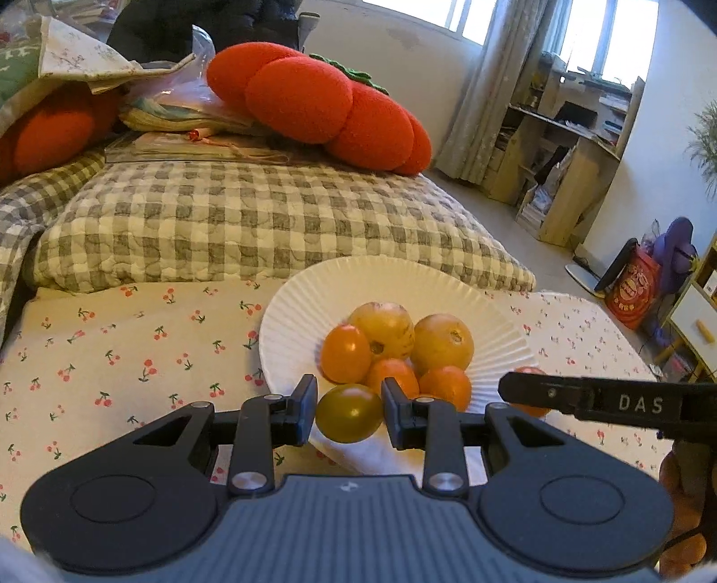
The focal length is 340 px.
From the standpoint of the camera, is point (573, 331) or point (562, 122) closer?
point (573, 331)

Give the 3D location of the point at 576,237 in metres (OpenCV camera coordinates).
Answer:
(1.467, -0.453, 1.749)

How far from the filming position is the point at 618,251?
55.60 inches

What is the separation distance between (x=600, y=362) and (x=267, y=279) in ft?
1.374

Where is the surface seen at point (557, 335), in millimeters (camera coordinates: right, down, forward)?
(266, 35, 366)

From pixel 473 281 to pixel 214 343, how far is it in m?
0.296

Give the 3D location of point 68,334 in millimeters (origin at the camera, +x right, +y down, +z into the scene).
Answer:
(-230, 22, 202)

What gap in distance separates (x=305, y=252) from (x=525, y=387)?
22.2 cm

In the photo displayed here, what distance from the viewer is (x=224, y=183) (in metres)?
0.305

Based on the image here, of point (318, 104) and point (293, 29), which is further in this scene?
point (293, 29)

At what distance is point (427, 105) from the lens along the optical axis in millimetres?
1991

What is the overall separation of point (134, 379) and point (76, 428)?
59 mm

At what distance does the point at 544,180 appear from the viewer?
5.383 ft

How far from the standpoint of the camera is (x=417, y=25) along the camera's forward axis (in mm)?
1599

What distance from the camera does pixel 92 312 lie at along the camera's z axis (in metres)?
0.225

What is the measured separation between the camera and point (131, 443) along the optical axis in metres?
0.065

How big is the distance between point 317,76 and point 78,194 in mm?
305

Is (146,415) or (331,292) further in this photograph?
(331,292)

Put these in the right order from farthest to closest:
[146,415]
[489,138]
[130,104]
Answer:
[489,138], [130,104], [146,415]

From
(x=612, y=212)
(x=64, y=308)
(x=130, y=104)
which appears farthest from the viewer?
(x=612, y=212)

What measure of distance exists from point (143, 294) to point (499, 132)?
2.436 metres

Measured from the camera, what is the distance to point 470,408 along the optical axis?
0.743 feet

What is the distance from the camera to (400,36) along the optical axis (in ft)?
5.405
